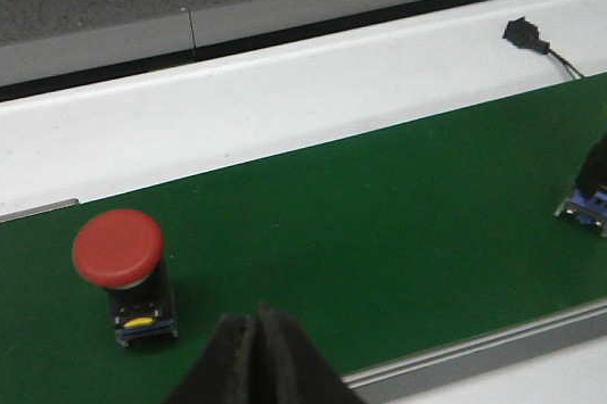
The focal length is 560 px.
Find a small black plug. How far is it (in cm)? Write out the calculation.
Location: (521, 32)
Edge pixels: (508, 24), (548, 50)
Apparent size = √((548 − 508)² + (50 − 24)²) = 48 px
Physical size ≈ 4.1 cm
Depth = focal length × physical size / apparent size = 560 × 4.1 / 48 = 47.8 cm
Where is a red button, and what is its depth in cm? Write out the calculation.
Location: (119, 245)
Edge pixels: (73, 248), (162, 248)
Apparent size = 162 − 73 = 89 px
Physical size ≈ 3.7 cm
Depth = focal length × physical size / apparent size = 560 × 3.7 / 89 = 23.3 cm
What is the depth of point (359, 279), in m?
0.306
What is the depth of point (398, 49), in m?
0.507
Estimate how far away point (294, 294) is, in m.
0.302
